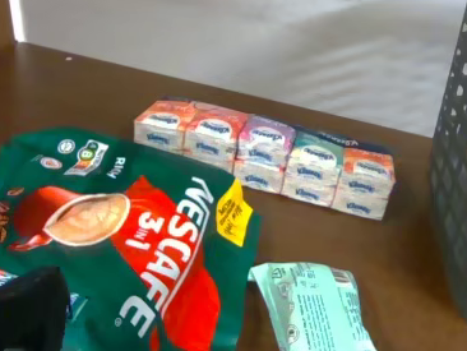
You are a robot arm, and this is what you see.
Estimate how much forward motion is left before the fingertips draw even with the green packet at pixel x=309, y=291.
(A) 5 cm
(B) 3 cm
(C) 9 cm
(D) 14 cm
(D)
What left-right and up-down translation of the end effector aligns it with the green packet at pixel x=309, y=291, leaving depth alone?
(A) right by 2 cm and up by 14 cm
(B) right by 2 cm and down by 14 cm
(B)
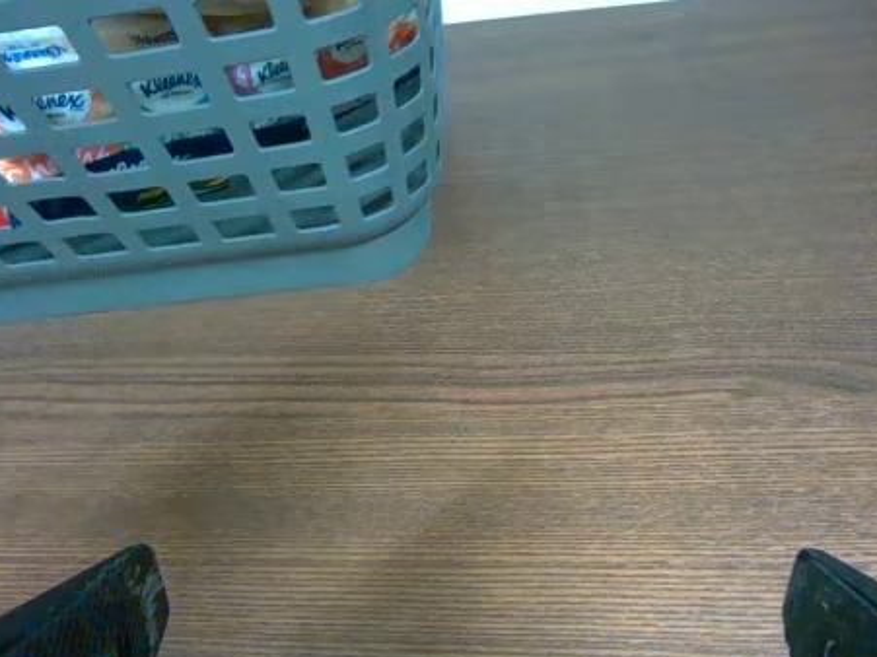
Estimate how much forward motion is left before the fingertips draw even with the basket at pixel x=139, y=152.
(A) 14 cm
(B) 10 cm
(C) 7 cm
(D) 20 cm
(D)
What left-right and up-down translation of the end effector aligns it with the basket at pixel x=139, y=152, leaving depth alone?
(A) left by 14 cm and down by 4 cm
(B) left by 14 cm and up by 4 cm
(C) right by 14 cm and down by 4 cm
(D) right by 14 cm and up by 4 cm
(B)
